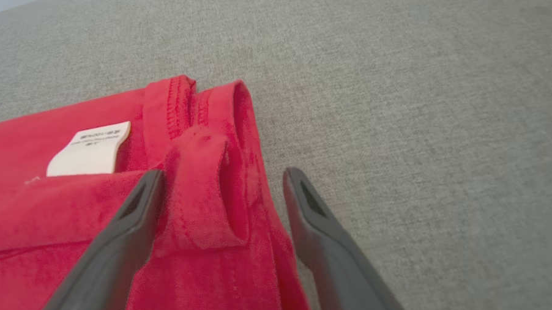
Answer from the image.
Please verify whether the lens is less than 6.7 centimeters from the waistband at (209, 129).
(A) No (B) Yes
A
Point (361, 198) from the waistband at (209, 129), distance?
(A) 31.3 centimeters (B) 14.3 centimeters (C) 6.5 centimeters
C
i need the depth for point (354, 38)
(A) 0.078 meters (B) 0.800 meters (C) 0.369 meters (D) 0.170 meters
D
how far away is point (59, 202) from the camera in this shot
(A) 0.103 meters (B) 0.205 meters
A
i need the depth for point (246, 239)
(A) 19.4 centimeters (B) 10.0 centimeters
B
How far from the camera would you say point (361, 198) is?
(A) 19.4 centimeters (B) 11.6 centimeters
B
